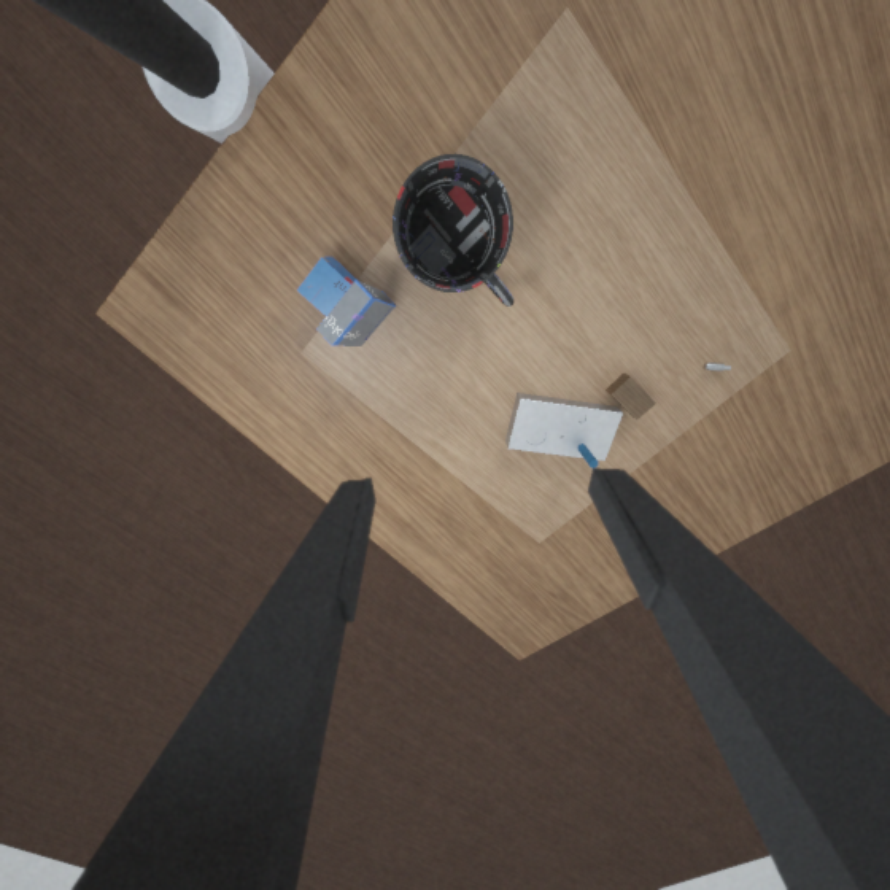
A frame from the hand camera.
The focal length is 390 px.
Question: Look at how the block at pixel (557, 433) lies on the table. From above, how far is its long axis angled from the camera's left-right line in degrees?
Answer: 9

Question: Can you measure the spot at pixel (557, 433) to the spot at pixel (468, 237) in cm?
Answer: 25

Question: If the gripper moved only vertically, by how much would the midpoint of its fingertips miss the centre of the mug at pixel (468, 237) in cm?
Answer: 7

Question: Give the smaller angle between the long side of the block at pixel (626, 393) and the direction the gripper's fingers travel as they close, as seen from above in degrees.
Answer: 43

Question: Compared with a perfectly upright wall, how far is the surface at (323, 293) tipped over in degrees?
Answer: 90

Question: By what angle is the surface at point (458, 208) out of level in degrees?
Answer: 0

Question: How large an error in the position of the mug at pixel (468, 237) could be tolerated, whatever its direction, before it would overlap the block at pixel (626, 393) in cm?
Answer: 18

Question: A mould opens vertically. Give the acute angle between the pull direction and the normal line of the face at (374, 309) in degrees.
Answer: 71

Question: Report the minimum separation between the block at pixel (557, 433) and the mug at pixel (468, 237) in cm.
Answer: 12

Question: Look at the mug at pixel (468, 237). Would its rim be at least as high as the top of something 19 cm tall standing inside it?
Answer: no

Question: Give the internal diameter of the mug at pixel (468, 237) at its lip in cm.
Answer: 9

